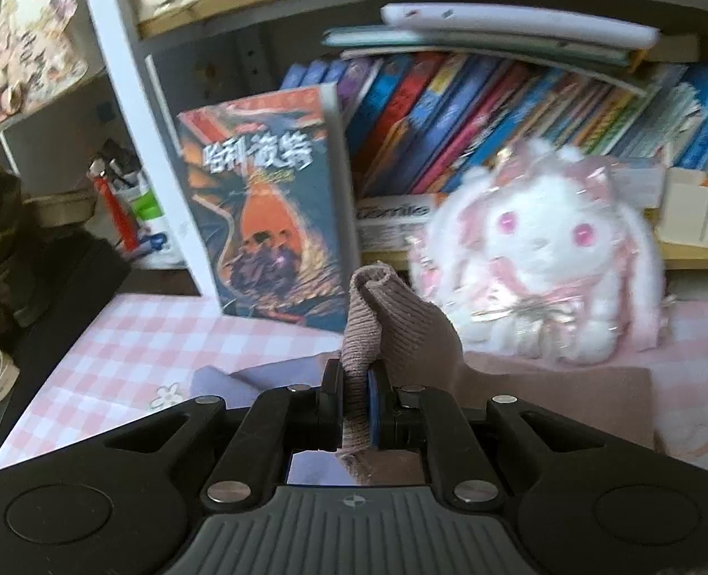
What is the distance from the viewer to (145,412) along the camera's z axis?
1.224 feet

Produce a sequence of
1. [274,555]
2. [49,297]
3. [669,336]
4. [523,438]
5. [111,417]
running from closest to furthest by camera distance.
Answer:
[274,555] → [523,438] → [669,336] → [111,417] → [49,297]

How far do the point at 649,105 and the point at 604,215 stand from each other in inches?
7.35

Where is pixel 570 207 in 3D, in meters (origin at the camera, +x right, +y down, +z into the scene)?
(0.159, -0.057, 0.276)

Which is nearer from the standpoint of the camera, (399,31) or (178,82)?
(399,31)

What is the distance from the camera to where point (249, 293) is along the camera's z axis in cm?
43.8

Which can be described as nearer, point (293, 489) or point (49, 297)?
point (293, 489)

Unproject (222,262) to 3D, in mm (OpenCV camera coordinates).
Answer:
(-141, -26, 435)

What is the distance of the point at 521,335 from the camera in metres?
0.325

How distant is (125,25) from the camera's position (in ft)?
0.987

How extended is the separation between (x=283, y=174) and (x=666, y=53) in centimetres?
44.8

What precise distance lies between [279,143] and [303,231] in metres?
0.082

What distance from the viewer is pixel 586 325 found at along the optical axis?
30.1cm

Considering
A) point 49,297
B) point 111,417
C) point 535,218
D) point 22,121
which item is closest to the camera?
point 535,218

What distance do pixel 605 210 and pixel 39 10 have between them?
0.606 metres

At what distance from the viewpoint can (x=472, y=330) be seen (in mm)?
350

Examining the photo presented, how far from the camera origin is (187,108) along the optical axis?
425mm

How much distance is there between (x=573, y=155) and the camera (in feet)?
0.949

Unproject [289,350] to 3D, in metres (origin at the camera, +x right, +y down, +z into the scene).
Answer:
(-0.064, 0.062, 0.413)

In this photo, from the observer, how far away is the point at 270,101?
1.070 ft

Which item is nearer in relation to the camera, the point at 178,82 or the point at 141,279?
the point at 178,82

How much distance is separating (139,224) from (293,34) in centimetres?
35.8

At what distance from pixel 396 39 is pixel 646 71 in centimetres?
28.3
